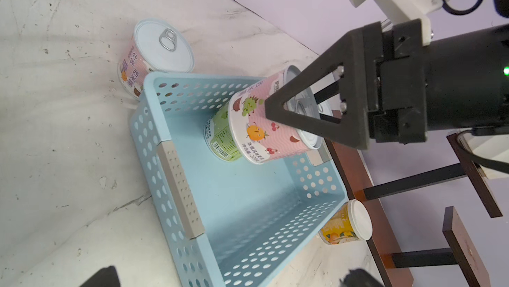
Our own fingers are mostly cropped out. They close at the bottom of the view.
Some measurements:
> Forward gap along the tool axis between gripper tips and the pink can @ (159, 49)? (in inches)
about 8.9 inches
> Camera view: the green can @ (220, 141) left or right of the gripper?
left
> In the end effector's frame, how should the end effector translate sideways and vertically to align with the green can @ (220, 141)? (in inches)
0.8 inches to the left / 2.0 inches down
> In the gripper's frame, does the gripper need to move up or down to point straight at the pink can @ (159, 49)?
up
